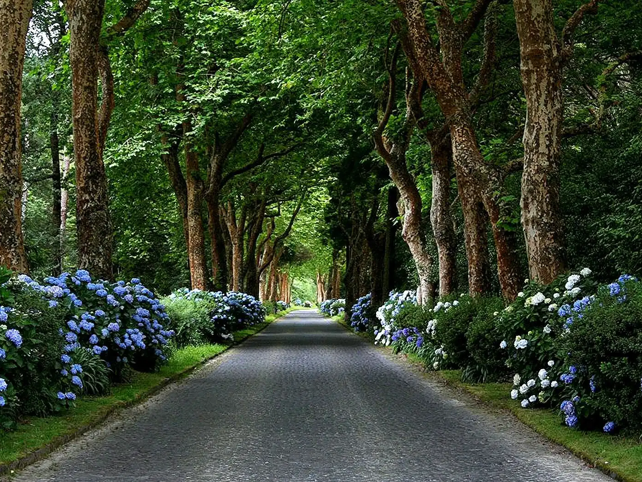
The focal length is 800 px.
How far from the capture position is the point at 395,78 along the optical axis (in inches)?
877

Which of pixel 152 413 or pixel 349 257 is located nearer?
pixel 152 413

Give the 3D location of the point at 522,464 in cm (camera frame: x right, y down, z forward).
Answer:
(187, 207, 743)

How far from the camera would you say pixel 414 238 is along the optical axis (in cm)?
2300

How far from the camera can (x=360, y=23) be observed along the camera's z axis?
60.8ft

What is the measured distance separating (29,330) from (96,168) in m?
6.54

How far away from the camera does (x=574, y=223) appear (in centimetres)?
1896

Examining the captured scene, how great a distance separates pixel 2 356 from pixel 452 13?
14.1m

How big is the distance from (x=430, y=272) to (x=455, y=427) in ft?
42.9

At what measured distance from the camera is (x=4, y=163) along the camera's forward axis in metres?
10.8

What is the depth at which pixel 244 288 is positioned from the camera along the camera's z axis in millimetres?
44299

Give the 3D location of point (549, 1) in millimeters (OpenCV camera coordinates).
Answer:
(3429, -3601, 12033)

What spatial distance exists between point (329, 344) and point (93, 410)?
17.3 meters

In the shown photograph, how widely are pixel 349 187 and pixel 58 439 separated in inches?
929

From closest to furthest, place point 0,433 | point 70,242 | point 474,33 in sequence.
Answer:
point 0,433 < point 474,33 < point 70,242

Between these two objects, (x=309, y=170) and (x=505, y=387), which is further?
(x=309, y=170)

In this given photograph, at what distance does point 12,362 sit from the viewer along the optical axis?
782 centimetres

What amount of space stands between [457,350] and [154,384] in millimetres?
5902

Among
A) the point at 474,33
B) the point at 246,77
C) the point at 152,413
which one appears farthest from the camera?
the point at 246,77

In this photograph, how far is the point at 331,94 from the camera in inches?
820

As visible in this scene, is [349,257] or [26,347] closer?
[26,347]

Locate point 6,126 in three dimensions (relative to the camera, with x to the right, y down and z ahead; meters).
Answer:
(-4.27, -1.55, 10.91)

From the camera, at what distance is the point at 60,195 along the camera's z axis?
99.2 feet
